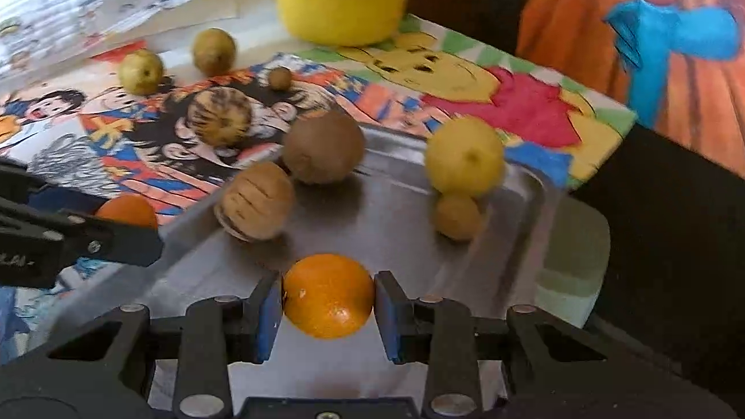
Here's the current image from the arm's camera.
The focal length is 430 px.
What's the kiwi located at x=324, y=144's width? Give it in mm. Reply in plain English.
A grasp on the kiwi located at x=324, y=144 requires a jaw opening of about 57mm.

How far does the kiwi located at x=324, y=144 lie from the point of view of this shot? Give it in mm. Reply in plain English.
The estimated depth of the kiwi located at x=324, y=144 from the camera is 278mm.

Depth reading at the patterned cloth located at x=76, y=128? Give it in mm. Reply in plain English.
The patterned cloth located at x=76, y=128 appears at a camera distance of 358mm.

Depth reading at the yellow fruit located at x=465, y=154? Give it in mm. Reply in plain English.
The range from the camera to the yellow fruit located at x=465, y=154 is 249mm.

